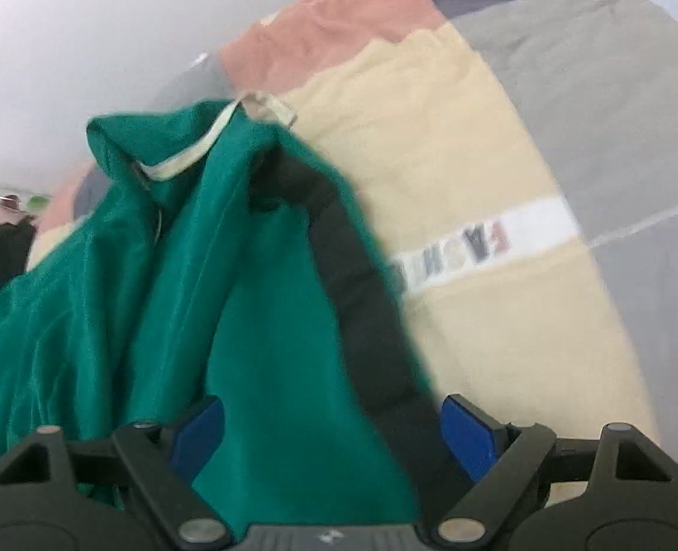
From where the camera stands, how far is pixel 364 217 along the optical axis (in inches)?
10.28

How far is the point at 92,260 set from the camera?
0.988 ft

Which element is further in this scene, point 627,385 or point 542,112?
point 542,112

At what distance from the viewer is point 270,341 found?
9.21 inches

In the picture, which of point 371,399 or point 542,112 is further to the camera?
point 542,112

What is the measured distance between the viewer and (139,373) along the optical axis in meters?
0.267

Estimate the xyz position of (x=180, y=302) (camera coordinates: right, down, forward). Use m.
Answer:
(-0.091, 0.014, 0.243)

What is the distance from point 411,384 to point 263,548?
143 mm

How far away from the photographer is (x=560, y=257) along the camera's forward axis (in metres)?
0.190

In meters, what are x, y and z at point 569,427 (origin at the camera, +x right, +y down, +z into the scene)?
(0.092, 0.059, 0.151)

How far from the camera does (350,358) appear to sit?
0.692ft

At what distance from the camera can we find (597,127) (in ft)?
0.700

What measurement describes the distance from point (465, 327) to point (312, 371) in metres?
0.078

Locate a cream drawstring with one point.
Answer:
[201, 148]

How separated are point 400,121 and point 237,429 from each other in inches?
8.61

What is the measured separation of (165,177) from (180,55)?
119.0 centimetres

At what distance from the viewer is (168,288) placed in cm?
29.8

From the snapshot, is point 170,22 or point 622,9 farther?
point 170,22
